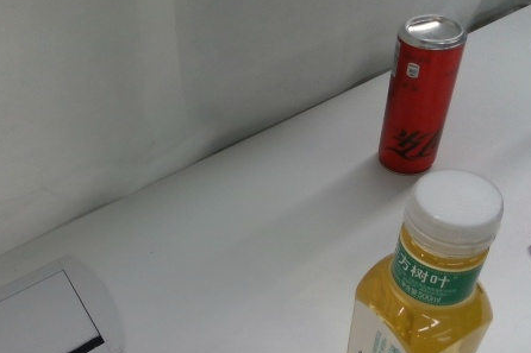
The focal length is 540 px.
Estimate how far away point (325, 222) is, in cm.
48.0
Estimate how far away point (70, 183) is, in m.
0.511
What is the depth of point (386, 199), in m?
0.488
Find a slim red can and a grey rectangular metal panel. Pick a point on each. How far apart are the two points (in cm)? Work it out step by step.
Slim red can: at (423, 96), depth: about 47.1 cm
Grey rectangular metal panel: at (14, 335), depth: about 45.7 cm
Offset across the image: about 40.6 cm
Depth offset = 47.1 - 45.7 = 1.4 cm
Total distance = sqrt(offset across the image^2 + depth offset^2) = sqrt(40.6^2 + 1.4^2) = 40.6 cm
